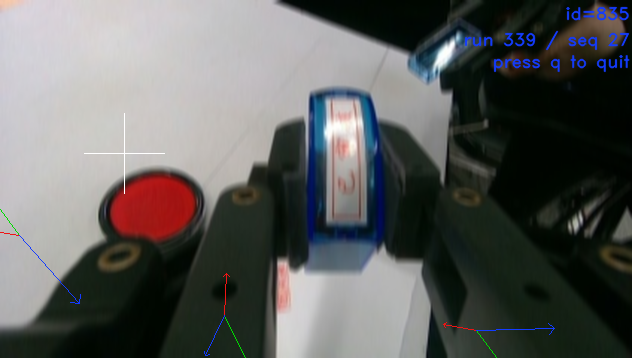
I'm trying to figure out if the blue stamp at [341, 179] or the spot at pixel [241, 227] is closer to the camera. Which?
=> The spot at pixel [241, 227] is closer.
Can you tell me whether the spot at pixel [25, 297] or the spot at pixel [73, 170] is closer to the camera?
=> The spot at pixel [25, 297] is closer to the camera.
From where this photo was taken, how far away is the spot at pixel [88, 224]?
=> It's roughly 22.3 centimetres from the lens.
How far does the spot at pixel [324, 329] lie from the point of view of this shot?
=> I'd estimate 21.7 centimetres.
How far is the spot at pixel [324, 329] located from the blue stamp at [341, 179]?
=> Approximately 15.6 centimetres.
